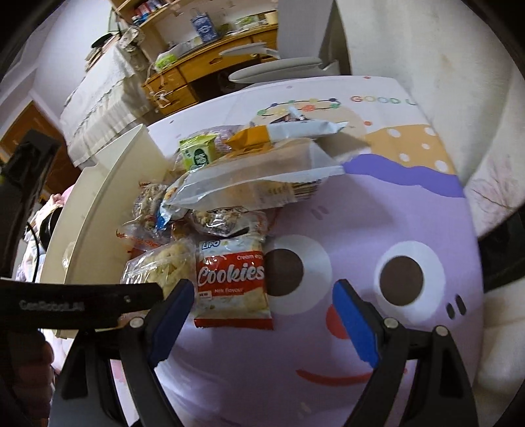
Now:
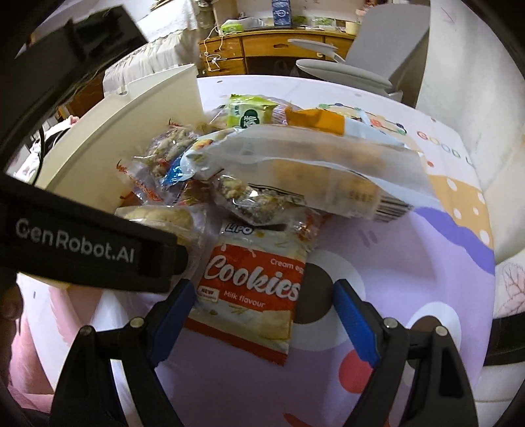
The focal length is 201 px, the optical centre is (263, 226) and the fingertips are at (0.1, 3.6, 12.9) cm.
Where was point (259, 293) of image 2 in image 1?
[237, 282]
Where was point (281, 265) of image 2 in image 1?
[244, 258]
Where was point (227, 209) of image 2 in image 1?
[205, 231]
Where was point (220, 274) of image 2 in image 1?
[208, 280]
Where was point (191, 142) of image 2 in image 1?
[163, 193]
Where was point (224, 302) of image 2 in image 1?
[216, 297]
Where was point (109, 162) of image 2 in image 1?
[108, 234]
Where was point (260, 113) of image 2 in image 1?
[205, 149]
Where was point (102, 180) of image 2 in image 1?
[109, 247]
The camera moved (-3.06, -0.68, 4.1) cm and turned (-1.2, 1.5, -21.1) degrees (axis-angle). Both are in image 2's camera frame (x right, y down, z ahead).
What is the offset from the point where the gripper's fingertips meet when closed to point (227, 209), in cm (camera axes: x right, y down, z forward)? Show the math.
In image 1: (205, 231)
Lens distortion: too large to triangulate
Estimated depth ≈ 13.2 cm
Right of the camera = (x - centre x) · depth / focal length = (227 - 263) · 13.2 / 201 = -2.4 cm
Down from the camera = (y - centre y) · depth / focal length = (209 - 226) · 13.2 / 201 = -1.1 cm
Offset = (right, down, depth) - fingertips = (-2.4, -1.1, 13.2) - (0.1, 3.6, 12.9) = (-2.5, -4.7, 0.3) cm
Would the fingertips close on that exact spot? no
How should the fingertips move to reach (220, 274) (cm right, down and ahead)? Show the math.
In image 1: (208, 280)
Lens distortion: too large to triangulate
Estimated depth ≈ 11.6 cm
Right of the camera ≈ -2.6 cm
Down from the camera ≈ 2.9 cm
Offset = (right, down, depth) - fingertips = (-2.6, 2.9, 11.6) - (0.1, 3.6, 12.9) = (-2.7, -0.7, -1.3) cm
Would the fingertips close on that exact spot? maybe
